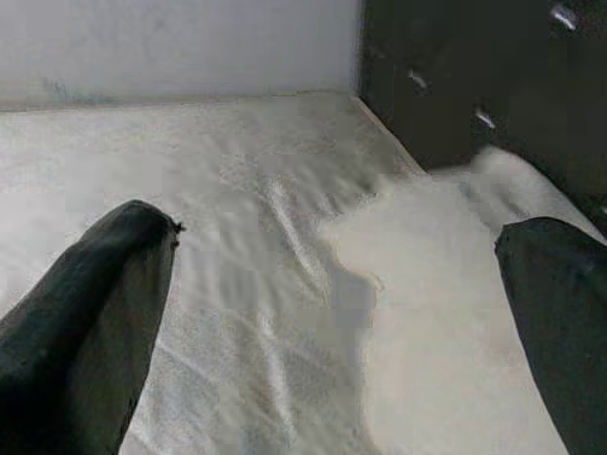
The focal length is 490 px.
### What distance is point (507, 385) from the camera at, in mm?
380 mm

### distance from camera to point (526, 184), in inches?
24.5 in

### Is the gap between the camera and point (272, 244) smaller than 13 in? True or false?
false

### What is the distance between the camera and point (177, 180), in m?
0.970 m

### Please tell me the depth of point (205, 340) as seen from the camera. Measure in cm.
62.2 cm

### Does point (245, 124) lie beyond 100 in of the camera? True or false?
false

